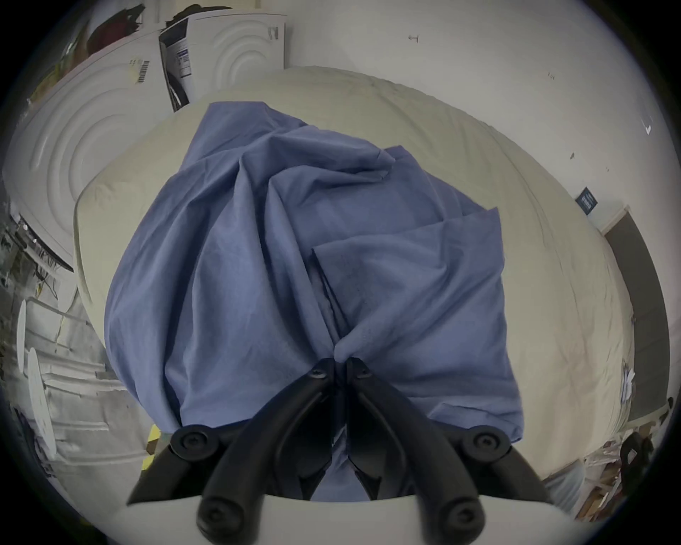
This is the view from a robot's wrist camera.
Give the depth of pixel column 196, row 225 relative to the camera.
15.1 cm

Could you tell me how far apart pixel column 367, row 264 and pixel column 225, row 164 really are?
17.6 cm

Can you tell how far pixel column 444, row 403 is from the camera?
11.6 cm

Which lies at the greater depth: pixel column 367, row 264 or pixel column 302, row 419?
pixel column 367, row 264

Work out how far pixel column 349, row 161 is from the camera's viewpoint.
19.5 cm

Could you figure out which of pixel column 225, row 164 and pixel column 427, row 194 is farther away?
pixel column 427, row 194

